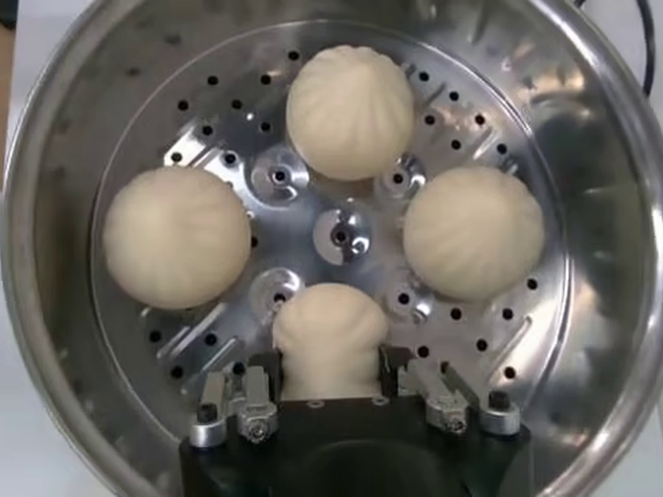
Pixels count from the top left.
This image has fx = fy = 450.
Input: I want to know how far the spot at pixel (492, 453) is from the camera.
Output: 13.9 cm
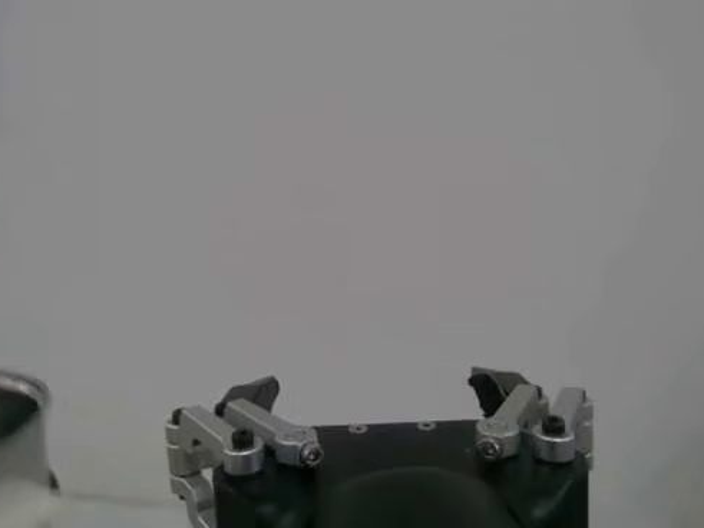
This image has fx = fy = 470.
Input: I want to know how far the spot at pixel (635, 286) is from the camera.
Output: 45.4 cm
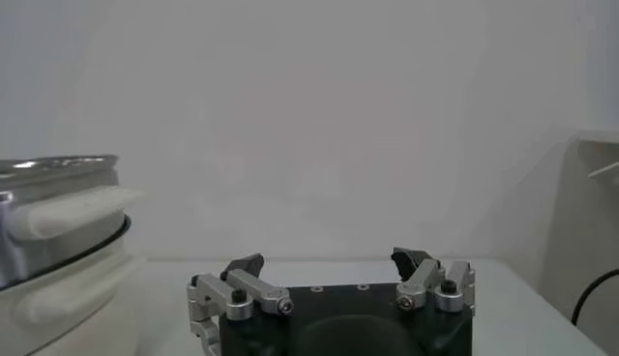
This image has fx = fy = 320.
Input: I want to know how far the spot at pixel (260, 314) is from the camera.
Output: 14.6 cm
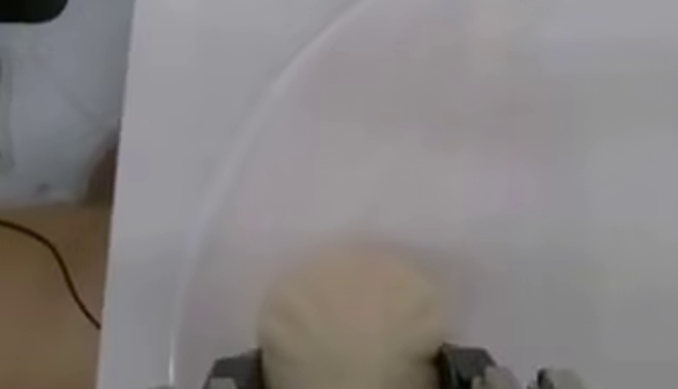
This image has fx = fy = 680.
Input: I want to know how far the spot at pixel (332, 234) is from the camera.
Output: 24.5 cm
